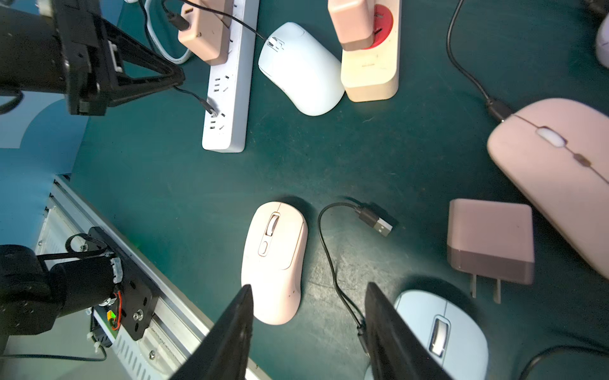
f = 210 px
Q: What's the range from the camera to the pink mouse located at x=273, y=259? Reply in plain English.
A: Measured from the camera, the pink mouse located at x=273, y=259 is 0.190 m away.
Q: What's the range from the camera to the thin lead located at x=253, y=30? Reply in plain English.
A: Measured from the camera, the thin lead located at x=253, y=30 is 0.266 m away.
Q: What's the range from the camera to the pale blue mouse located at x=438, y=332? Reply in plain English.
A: Measured from the camera, the pale blue mouse located at x=438, y=332 is 0.140 m away.
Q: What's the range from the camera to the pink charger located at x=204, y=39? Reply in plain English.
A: Measured from the camera, the pink charger located at x=204, y=39 is 0.227 m away.
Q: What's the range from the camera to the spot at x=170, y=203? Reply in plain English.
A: Measured from the camera, the spot at x=170, y=203 is 0.302 m away.
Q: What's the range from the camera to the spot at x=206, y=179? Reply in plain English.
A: Measured from the camera, the spot at x=206, y=179 is 0.281 m away.
